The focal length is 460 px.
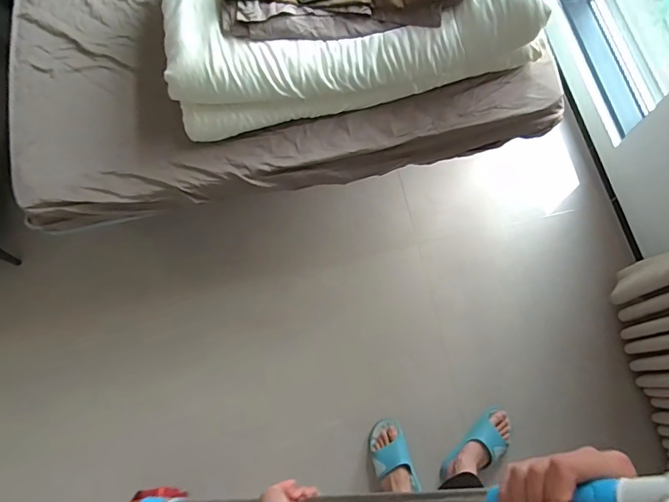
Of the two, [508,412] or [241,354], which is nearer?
[508,412]

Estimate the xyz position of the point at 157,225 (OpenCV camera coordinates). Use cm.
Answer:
(-66.2, -10.4, 178.6)

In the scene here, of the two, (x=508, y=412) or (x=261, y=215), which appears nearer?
(x=508, y=412)

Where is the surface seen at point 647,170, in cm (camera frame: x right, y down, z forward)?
(100.1, -25.7, 136.7)

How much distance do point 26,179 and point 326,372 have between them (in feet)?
3.551

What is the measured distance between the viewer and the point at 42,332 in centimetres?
175.7

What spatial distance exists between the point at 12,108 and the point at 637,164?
1821mm

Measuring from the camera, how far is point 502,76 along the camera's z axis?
1104mm

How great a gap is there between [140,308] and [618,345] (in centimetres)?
165.9

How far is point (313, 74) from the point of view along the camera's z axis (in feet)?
3.359

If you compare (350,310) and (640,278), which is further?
(350,310)

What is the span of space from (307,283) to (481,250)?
26.36 inches

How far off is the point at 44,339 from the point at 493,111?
1.704m

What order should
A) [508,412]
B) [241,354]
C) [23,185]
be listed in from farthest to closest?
1. [241,354]
2. [508,412]
3. [23,185]

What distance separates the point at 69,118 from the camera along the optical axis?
3.882ft

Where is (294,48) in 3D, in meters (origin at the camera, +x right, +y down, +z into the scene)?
(-0.090, -0.464, 1.020)

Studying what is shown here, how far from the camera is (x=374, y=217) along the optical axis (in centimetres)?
169.6

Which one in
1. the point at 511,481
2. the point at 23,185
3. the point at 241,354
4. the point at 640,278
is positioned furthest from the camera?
the point at 241,354

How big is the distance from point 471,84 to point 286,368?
1138 mm

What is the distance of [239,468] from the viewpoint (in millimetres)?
1557

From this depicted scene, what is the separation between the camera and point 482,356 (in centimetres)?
152.9

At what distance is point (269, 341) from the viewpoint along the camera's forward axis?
5.660 feet

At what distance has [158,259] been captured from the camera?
5.943 ft
